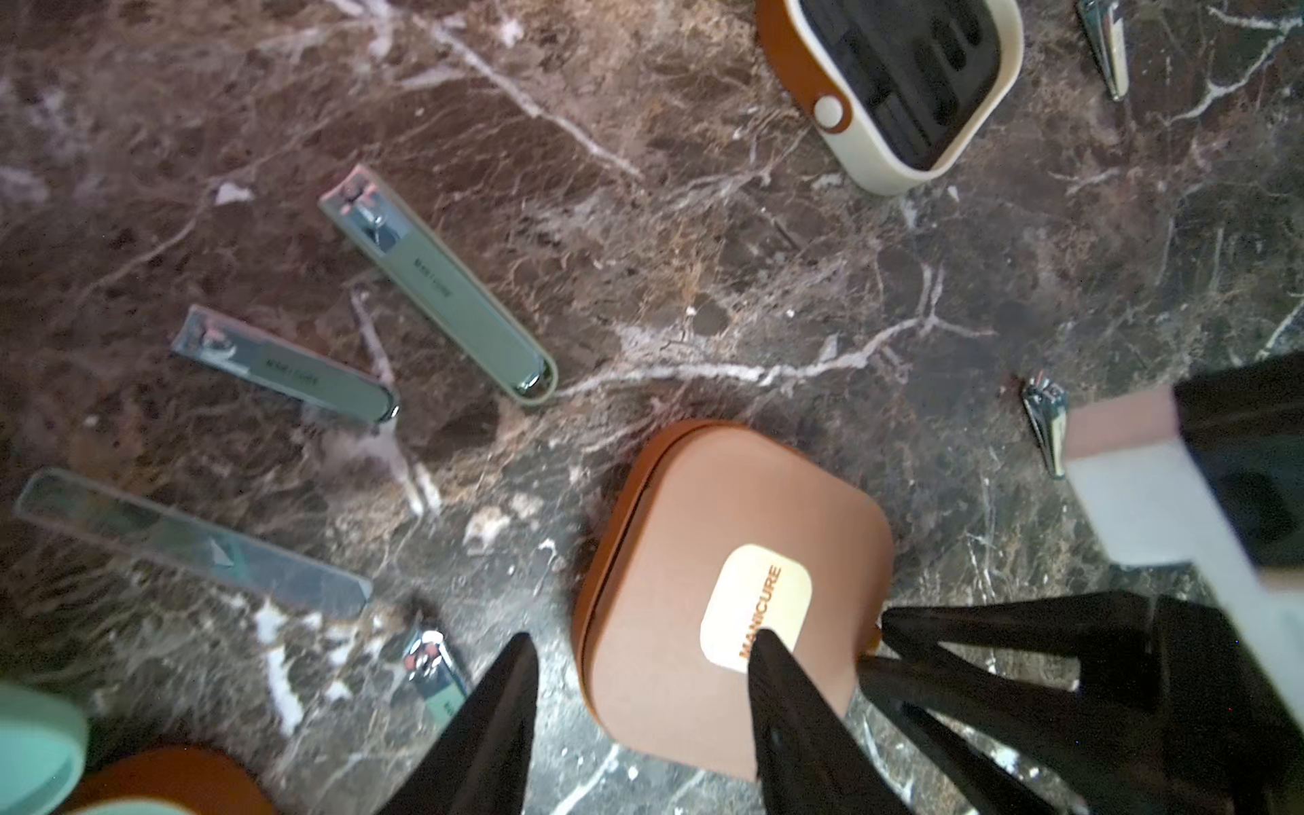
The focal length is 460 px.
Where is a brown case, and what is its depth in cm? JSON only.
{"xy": [731, 516], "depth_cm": 15.7}
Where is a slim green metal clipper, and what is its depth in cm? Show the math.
Pixel: (364, 208)
Endpoints: (422, 310), (466, 266)
Apparent size = sqrt((466 - 422)^2 + (310 - 266)^2) = 62 px
Physical size: about 1.9 cm
Depth = focal length * physical size / apparent size = 460 * 1.9 / 62 = 14.1 cm
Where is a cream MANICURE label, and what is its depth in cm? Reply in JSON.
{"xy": [763, 584], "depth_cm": 16.1}
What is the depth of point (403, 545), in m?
0.15
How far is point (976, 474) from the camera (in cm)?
23.2
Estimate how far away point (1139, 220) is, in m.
0.27
